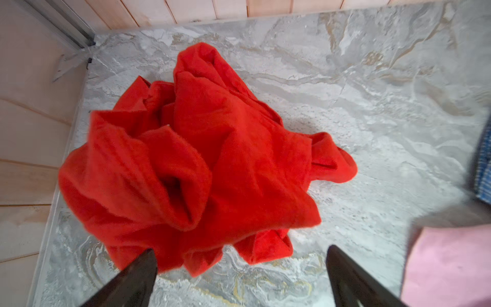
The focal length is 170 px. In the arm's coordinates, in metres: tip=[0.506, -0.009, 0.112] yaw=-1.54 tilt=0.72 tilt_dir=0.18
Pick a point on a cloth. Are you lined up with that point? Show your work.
Cloth: pixel (440, 283)
Spot straight below the gripper: (251, 229)
Gap right in the picture ≈ 0.170 m
Gap up in the picture ≈ -0.039 m
Picture right, in the arm's axes = (cos(yaw), sin(yaw)) = (cos(-1.54), sin(-1.54)) = (0.031, -1.000)
Picture up, in the arm's axes = (-sin(yaw), cos(yaw)) = (1.000, 0.031)
Move = gap right * picture right + gap up * picture up = 0.170 * (0.031, -1.000) + (-0.039) * (1.000, 0.031) = (-0.034, -0.171) m
New position = tip + move = (0.506, -0.009) + (-0.034, -0.171) = (0.472, -0.180) m
Length of the move = sqrt((-0.034)^2 + (-0.171)^2) = 0.174 m
Lined up (within 0.02 m)? 0.174 >= 0.02, so no
